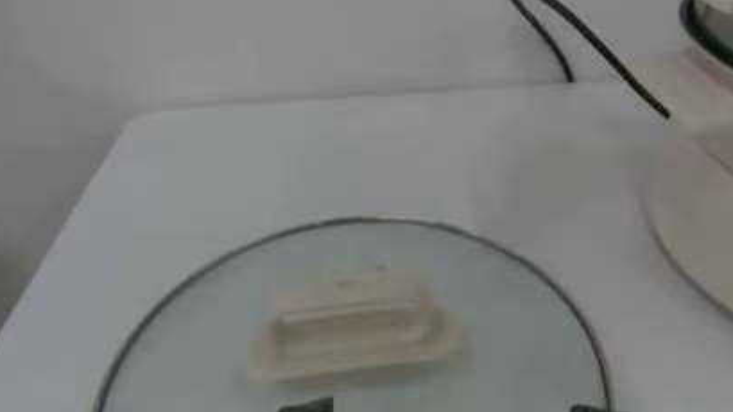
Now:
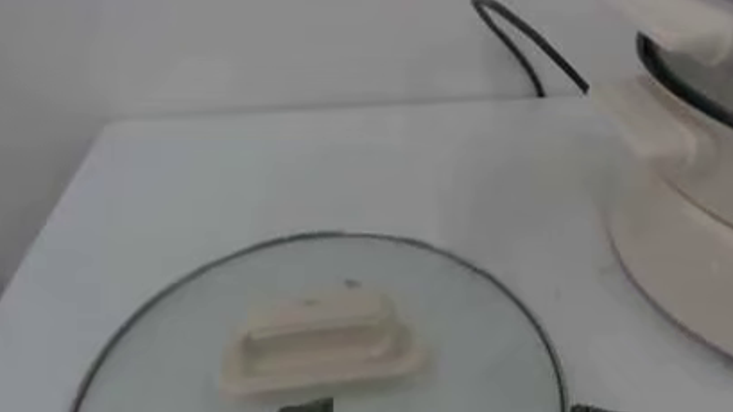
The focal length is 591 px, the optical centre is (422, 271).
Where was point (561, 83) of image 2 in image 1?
[593, 67]
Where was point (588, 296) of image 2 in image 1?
[628, 281]
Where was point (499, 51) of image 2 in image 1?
[527, 35]
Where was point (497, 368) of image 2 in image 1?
[536, 354]
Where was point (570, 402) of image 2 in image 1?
[614, 389]
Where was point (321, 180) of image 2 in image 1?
[348, 166]
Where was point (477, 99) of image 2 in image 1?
[505, 85]
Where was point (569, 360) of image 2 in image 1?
[610, 347]
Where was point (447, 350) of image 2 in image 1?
[483, 336]
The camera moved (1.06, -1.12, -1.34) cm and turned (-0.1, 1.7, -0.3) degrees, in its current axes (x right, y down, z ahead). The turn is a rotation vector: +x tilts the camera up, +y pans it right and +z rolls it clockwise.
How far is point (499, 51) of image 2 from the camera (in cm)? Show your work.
Same point in image 1: (527, 35)
Lens distortion: small
Corrected for the turn = (527, 35) rotated by (0.1, -1.7, 0.3) degrees = (510, 35)
Disparity in y = 35 − 51 = -16 px
Pixels from centre = 35 − 271 = -236 px
Depth = (focal length × move down − pixels from centre × move ahead) / disparity = (591 × (-1.12) − (-236) × (-1.34)) / (-16) = (-661.92 − 316.24) / (-16) = -978.16 / (-16) = 61.1 cm
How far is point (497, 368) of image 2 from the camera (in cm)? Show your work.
Same point in image 1: (536, 354)
Lens distortion: small
Corrected for the turn = (536, 354) rotated by (0.1, -1.7, 0.3) degrees = (517, 353)
Disparity in x = 517 − 497 = 20 px
Pixels from centre = 517 − 422 = 95 px
Depth = (focal length × move right − pixels from centre × move ahead) / disparity = (591 × 1.06 − 95 × (-1.34)) / 20 = (626.46 − (-127.3)) / 20 = 753.76 / 20 = 37.7 cm
